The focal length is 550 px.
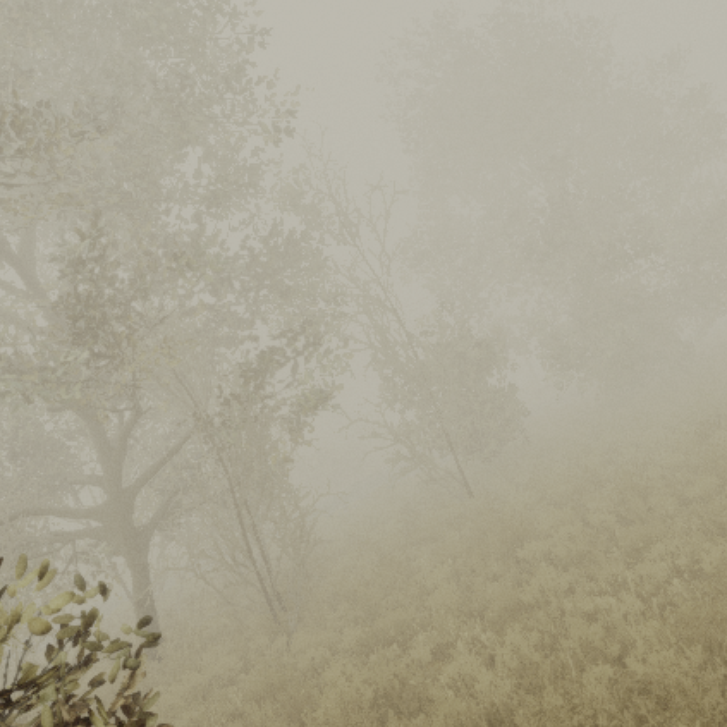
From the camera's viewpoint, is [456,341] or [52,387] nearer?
[52,387]

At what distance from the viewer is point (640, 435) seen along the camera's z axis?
558 inches

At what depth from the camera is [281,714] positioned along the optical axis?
7.66 m

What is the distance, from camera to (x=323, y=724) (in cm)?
612

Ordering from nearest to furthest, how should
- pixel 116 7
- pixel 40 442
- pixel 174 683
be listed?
pixel 174 683 < pixel 116 7 < pixel 40 442

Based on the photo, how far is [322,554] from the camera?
16054 millimetres

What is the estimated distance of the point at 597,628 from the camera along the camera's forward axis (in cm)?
587

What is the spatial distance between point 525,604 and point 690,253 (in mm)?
19161

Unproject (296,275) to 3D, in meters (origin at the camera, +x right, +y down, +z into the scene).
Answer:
(-1.95, -2.61, 15.84)

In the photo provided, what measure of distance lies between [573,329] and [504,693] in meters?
17.5

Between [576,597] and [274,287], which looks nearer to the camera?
[576,597]

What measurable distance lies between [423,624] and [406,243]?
2054cm

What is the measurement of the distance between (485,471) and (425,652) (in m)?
11.2

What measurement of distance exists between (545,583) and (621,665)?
209 centimetres

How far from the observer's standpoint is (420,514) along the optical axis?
1589 centimetres

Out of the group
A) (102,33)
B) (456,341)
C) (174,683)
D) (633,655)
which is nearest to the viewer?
(633,655)

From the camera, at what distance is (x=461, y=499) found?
552 inches

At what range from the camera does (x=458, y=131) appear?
79.8 ft

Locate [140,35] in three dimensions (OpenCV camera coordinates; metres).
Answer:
(-5.14, -7.59, 12.04)

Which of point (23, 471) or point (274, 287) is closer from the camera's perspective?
point (274, 287)

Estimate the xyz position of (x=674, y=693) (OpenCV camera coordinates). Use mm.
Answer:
(2208, 2317, 4127)

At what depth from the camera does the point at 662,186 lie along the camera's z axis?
76.1 feet
